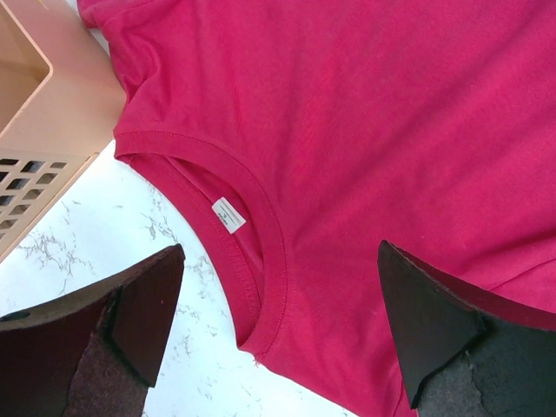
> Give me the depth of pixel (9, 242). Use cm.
Approx. 32.1 centimeters
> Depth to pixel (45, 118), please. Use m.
Approx. 0.227 meters
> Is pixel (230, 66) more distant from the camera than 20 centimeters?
Yes
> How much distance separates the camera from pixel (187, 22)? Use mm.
Approx. 267 millimeters
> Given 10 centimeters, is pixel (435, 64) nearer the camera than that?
No
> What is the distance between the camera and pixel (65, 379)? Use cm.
Approx. 6.9 centimeters
